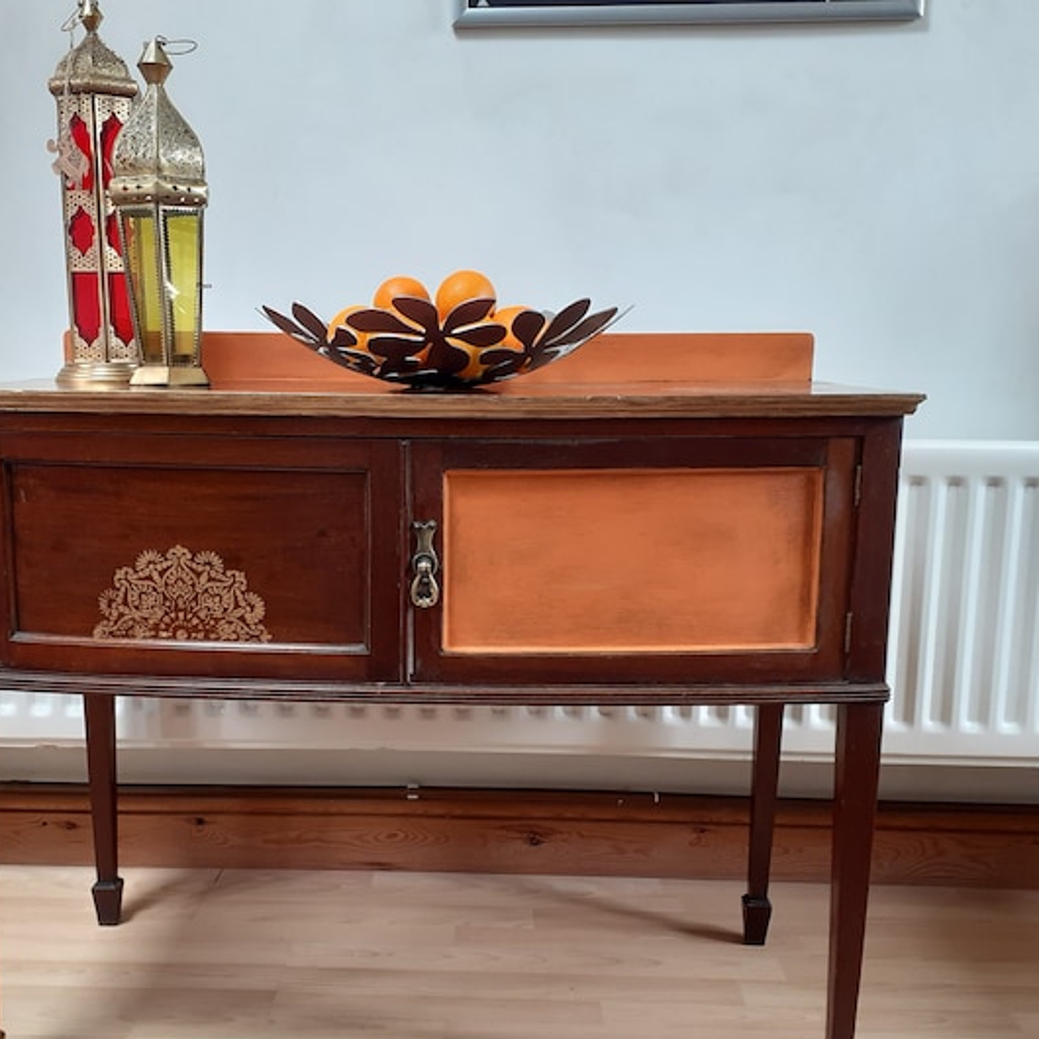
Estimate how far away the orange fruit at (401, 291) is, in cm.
117.1
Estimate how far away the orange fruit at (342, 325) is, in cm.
111.3
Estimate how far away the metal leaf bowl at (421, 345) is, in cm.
109.6
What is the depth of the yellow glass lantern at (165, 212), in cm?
112.3
